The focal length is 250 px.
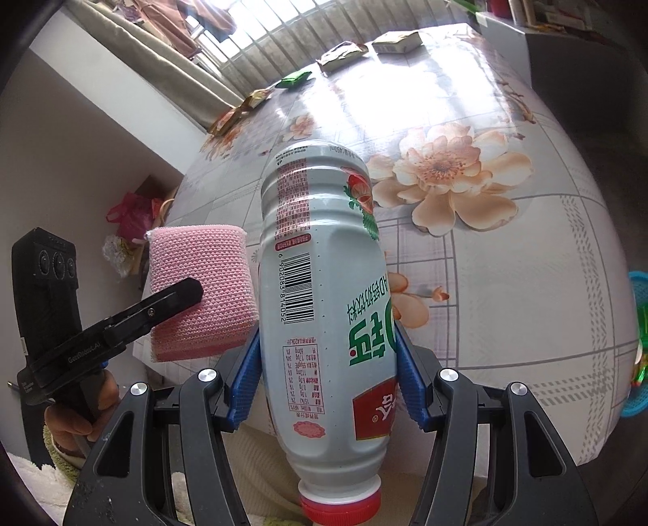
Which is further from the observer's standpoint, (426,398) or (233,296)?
(233,296)

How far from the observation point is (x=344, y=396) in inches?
3.19

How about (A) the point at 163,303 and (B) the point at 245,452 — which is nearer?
(A) the point at 163,303

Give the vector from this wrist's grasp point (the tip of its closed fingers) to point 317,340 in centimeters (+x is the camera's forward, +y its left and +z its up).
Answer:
(-4.5, 0.6, 1.0)

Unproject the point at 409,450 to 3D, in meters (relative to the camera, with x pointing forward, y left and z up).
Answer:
(0.101, -0.042, -0.098)

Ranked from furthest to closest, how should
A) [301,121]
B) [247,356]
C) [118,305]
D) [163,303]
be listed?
[118,305]
[301,121]
[163,303]
[247,356]

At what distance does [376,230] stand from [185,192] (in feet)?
1.55

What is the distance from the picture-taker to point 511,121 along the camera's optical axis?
0.14 m

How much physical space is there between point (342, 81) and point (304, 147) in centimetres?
30.3

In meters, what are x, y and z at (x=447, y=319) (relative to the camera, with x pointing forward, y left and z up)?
(0.122, -0.063, -0.029)

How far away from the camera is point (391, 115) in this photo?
21.5cm

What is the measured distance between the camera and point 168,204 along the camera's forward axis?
88.7 cm

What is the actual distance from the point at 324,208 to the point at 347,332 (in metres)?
0.05

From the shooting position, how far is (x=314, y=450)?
0.08m

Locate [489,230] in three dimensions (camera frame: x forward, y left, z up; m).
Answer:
(0.127, -0.095, 0.021)

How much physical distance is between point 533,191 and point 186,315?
9.64 inches

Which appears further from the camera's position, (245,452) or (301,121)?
(301,121)

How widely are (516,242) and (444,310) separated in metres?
0.06

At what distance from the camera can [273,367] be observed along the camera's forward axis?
0.290 ft

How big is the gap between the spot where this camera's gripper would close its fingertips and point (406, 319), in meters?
0.04

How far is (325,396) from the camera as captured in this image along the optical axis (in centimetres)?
8.0

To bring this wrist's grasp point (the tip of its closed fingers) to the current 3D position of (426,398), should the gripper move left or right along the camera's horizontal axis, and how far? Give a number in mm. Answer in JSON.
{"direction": "right", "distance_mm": 30}

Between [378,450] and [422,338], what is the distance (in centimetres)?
6.5

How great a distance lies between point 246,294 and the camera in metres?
0.17

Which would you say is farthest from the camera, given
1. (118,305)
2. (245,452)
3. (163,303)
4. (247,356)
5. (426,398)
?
(118,305)

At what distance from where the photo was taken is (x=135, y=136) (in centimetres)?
69.7

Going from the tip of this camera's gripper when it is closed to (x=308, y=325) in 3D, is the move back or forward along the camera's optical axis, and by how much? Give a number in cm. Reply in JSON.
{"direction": "back", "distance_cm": 4.2}
